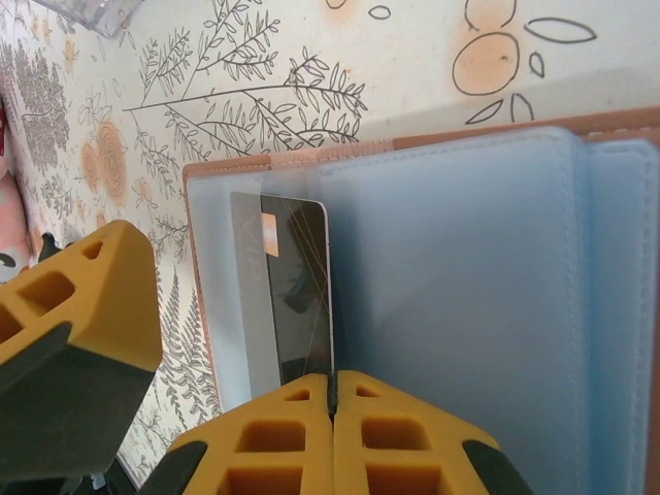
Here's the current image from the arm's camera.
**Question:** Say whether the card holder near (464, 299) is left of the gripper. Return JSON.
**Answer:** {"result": false}

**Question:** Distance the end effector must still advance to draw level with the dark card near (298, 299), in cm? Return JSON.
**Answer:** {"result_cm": 2.2}

